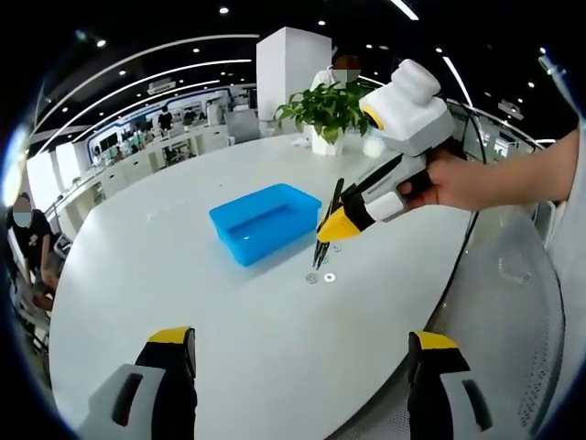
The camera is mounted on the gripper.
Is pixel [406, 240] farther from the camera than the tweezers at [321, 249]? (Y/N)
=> Y
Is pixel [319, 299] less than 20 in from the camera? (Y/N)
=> Y
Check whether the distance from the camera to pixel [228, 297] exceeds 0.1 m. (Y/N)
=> Y
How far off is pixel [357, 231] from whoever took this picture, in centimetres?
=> 18.5 cm
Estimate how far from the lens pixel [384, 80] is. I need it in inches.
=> 144.5 in
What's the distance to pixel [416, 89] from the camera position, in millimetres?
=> 94 mm
